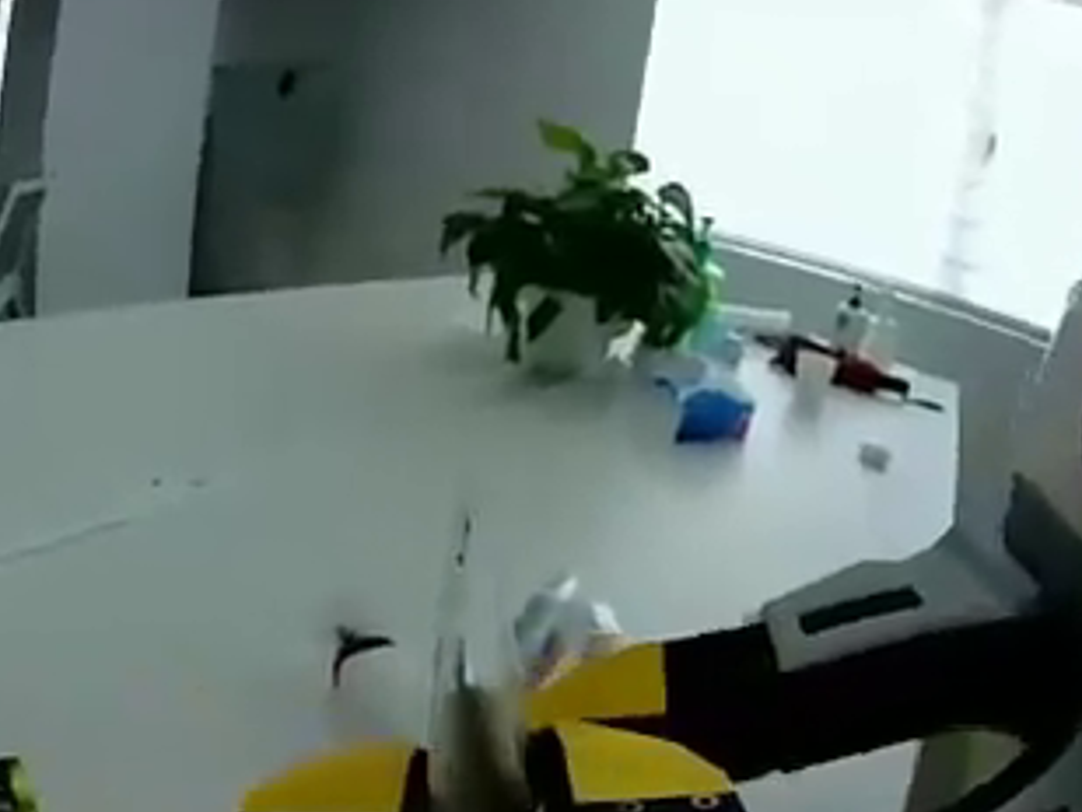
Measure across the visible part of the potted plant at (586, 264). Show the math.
True size ≈ 32.6 cm
Edges: (513, 191), (667, 344)
Size in pixels = √((667 − 513)² + (344 − 191)²) = 217 px
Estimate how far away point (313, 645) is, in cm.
44.7
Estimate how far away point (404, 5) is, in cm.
304.2
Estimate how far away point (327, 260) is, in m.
3.527
